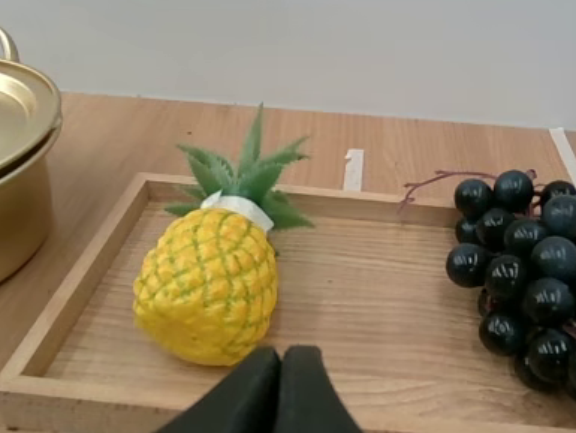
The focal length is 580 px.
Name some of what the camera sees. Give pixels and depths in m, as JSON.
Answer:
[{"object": "pineapple", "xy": [210, 283], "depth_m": 0.228}]

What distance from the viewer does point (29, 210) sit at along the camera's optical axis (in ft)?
1.02

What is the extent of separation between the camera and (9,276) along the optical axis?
12.77 inches

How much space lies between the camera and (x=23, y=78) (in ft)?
1.14

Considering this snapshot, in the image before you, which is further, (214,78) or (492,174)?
(214,78)

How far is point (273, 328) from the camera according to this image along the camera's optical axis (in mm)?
280

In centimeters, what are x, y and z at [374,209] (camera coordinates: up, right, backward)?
(0.4, 5.2, -34.1)

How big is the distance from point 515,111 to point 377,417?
0.32 m

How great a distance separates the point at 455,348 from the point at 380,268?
0.06 meters

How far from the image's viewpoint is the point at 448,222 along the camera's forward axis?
1.105 feet

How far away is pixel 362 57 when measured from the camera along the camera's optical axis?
0.45 metres

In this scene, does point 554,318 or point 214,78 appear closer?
point 554,318

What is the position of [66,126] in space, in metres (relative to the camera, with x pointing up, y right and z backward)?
(0.069, -0.168, -0.461)

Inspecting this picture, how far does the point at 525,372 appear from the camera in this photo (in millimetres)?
245

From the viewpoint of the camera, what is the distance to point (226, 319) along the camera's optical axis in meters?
0.23

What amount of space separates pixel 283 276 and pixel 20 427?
0.14 m

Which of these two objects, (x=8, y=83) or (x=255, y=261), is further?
(x=8, y=83)

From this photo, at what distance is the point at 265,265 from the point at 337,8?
0.26 m
